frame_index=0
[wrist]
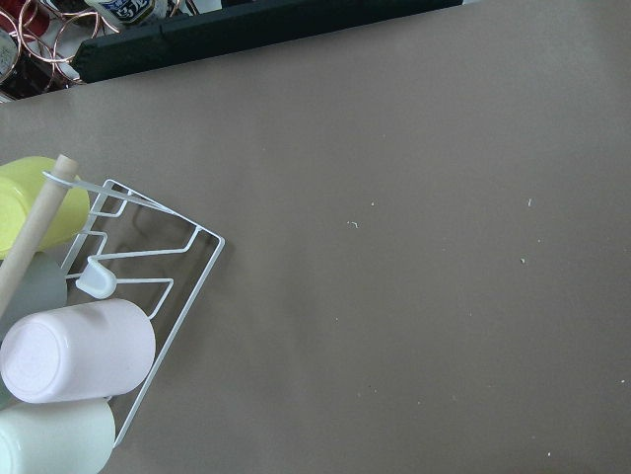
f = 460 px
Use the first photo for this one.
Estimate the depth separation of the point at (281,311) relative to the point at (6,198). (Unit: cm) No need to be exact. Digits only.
14
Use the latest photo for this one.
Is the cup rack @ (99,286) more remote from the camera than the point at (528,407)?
No.
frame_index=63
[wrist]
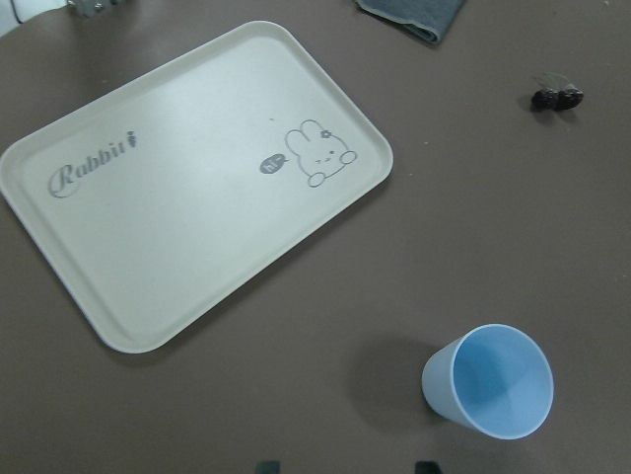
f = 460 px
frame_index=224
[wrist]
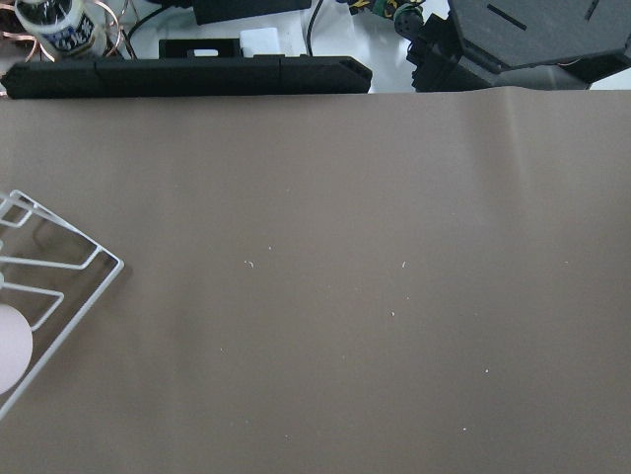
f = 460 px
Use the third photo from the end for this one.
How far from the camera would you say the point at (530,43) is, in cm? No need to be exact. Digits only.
44
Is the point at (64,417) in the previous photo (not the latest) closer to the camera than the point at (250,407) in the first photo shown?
Yes.
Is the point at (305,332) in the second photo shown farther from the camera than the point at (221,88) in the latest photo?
No.
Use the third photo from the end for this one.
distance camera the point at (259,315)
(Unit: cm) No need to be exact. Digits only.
44
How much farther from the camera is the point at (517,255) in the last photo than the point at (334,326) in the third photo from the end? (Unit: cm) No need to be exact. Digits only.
8
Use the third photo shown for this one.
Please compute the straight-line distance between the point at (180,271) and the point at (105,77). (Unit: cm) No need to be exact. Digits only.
21
